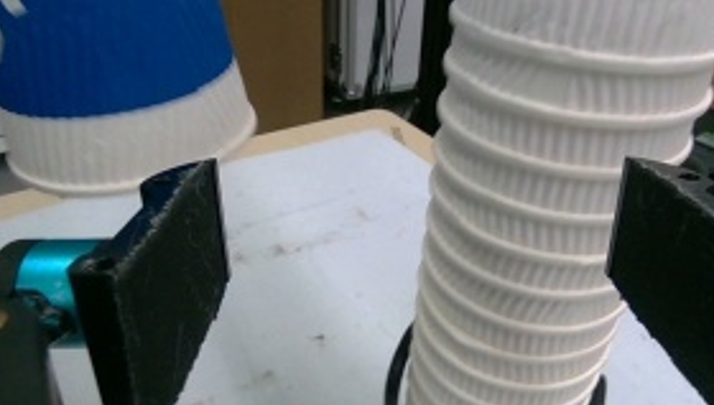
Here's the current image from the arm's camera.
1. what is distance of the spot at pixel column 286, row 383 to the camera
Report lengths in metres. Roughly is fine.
The camera is 0.39 m from the spot at pixel column 286, row 383.
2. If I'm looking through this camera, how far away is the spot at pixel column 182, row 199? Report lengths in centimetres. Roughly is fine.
It's about 9 cm away.
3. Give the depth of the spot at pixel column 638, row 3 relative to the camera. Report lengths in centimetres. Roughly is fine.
12 cm or so.
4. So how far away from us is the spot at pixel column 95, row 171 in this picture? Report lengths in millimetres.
About 161 mm.
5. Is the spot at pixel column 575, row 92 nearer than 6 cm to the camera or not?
No.
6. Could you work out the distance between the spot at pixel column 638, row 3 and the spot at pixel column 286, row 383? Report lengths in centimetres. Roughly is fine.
It comes to 33 cm.
